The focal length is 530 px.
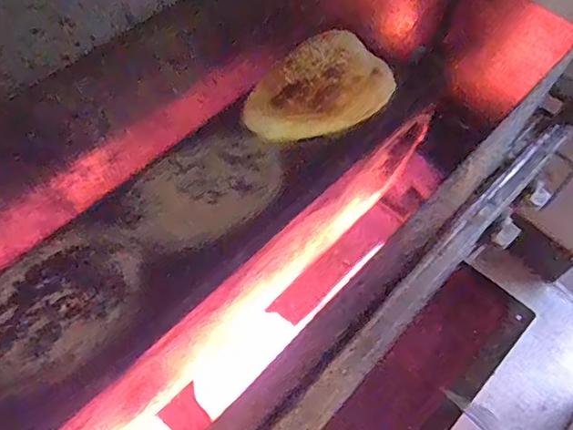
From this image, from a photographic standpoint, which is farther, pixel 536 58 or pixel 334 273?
pixel 334 273

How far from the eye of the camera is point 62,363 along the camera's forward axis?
357 millimetres

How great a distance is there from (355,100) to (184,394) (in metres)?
0.394

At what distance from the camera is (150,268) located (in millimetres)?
398

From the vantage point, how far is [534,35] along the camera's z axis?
1.687 feet

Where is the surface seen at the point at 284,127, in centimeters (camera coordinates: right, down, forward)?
(-0.2, -8.0, 47.7)

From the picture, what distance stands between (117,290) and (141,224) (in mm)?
74

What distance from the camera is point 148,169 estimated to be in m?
0.524

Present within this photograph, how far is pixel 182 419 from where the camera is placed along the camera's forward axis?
610 millimetres

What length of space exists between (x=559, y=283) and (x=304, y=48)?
109.0cm

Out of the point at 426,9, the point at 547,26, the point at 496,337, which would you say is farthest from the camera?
the point at 496,337

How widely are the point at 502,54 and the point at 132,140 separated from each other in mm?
391

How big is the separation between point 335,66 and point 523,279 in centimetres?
103.9

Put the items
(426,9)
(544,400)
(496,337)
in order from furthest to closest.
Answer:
(544,400)
(496,337)
(426,9)

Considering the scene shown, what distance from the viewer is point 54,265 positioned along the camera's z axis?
44.0 centimetres

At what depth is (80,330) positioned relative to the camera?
1.227ft

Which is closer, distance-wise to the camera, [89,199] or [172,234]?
[172,234]

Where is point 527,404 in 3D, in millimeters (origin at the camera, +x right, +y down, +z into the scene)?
(535, 419, 1169)

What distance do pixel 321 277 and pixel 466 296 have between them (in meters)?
0.184

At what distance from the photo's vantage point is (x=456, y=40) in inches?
22.77

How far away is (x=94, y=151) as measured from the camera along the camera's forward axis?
505 millimetres

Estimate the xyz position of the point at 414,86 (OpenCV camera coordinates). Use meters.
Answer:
(0.162, -0.162, 0.664)

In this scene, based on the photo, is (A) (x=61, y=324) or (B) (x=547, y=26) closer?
(A) (x=61, y=324)
